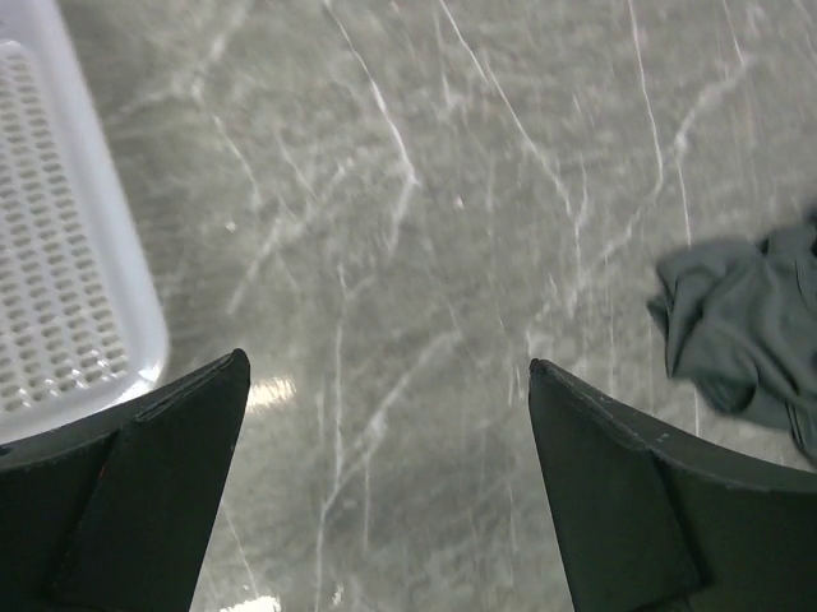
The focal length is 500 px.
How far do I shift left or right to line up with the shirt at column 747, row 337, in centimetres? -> 27.2 cm right or so.
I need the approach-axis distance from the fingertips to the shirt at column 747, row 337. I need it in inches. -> 6.0 in forward.
